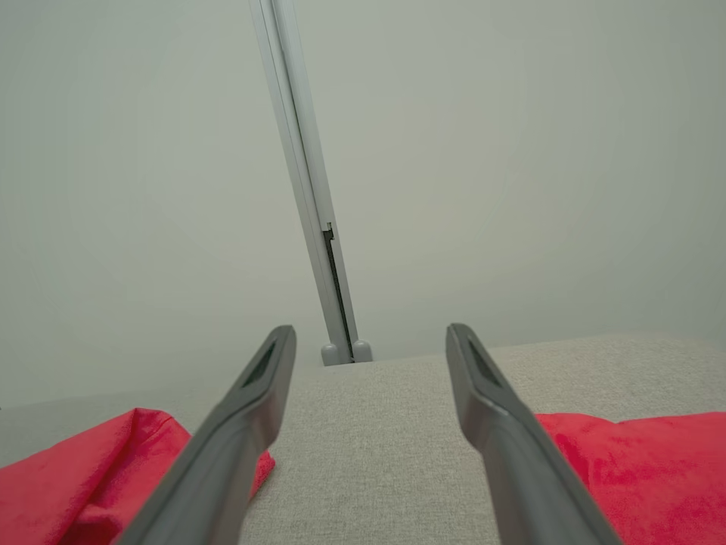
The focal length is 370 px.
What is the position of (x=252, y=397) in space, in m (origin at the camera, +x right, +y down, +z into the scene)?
(-0.025, 0.029, 0.085)

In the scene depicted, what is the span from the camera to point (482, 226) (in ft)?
2.341

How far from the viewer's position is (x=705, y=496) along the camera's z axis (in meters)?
0.211

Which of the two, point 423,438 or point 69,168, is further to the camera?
point 69,168

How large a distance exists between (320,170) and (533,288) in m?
0.478

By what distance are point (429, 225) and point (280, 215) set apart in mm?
292

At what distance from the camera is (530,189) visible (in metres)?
0.686

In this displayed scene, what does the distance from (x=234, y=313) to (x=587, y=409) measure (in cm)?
67.8

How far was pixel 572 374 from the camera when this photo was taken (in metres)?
0.383

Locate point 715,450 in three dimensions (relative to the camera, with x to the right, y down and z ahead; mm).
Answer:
(235, 118, 238)

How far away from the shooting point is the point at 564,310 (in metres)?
0.750

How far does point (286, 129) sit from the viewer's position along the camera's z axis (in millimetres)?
687

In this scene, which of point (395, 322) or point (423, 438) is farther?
point (395, 322)

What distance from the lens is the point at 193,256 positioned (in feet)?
2.542

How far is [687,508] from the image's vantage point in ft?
0.682

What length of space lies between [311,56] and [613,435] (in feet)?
2.254

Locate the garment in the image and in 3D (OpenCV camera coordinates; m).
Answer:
(69, 469), at (-0.201, 0.135, 0.248)

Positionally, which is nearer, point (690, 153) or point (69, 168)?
point (690, 153)
